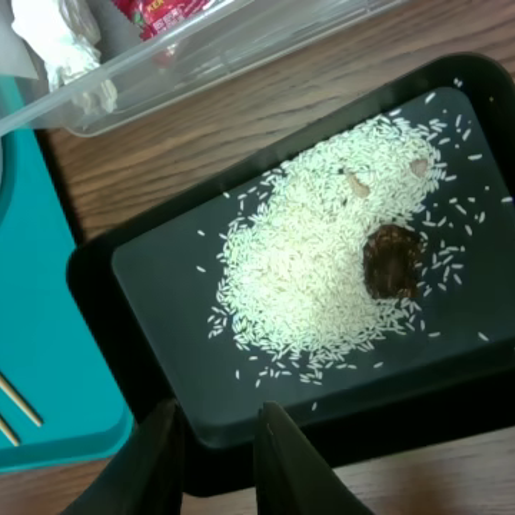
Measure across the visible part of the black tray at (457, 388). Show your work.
Real span ≈ 19.3 cm
Edge pixels: (273, 144), (406, 448)
Span in pixels = √((406 - 273)² + (448 - 144)²) = 332 px
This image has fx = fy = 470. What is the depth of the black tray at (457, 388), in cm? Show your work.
Distance from the camera = focal length · real span / span in pixels = 470 · 19.3 / 332 = 27.3 cm
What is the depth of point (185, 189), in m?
0.282
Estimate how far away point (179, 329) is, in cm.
32.7
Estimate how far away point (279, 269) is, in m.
0.296
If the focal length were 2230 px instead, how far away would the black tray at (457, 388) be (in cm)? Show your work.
Distance from the camera = focal length · real span / span in pixels = 2230 · 19.3 / 332 = 129.6 cm
